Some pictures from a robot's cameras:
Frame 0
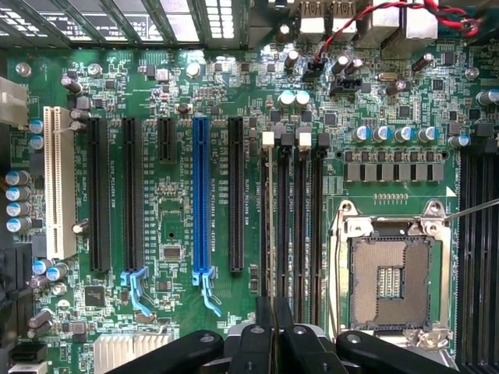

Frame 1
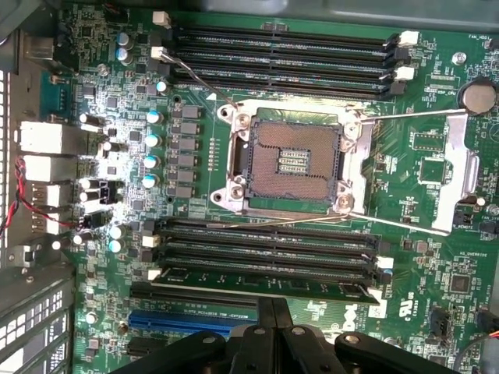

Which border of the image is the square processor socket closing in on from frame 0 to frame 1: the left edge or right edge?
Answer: left edge
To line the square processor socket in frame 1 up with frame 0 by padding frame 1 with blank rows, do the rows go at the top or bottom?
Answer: top
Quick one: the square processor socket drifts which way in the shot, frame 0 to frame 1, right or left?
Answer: left
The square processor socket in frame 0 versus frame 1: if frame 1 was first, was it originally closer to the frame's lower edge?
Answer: no
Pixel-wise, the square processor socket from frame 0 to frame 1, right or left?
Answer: left
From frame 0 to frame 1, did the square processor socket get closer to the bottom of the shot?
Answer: no
